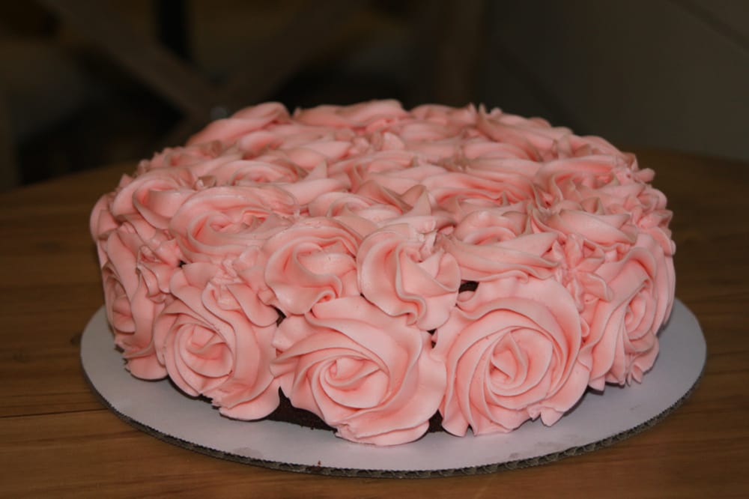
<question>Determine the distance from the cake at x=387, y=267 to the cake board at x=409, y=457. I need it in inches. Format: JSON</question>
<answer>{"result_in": 3.0}</answer>
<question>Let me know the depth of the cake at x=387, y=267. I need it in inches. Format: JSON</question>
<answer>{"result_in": 25.5}</answer>
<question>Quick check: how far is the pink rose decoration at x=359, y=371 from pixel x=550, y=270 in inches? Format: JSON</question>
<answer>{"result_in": 3.5}</answer>
